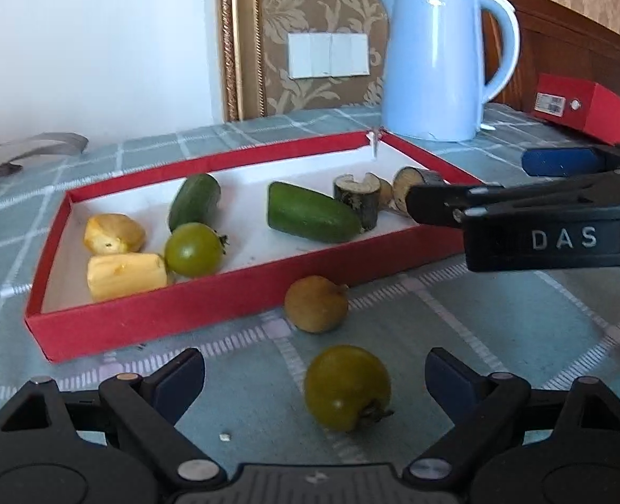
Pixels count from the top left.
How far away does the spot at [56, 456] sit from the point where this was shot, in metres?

Around 0.055 m.

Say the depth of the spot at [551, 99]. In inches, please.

Around 24.8 in.

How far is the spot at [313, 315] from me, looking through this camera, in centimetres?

Around 19.4 cm.

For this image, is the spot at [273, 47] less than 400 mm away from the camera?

No.

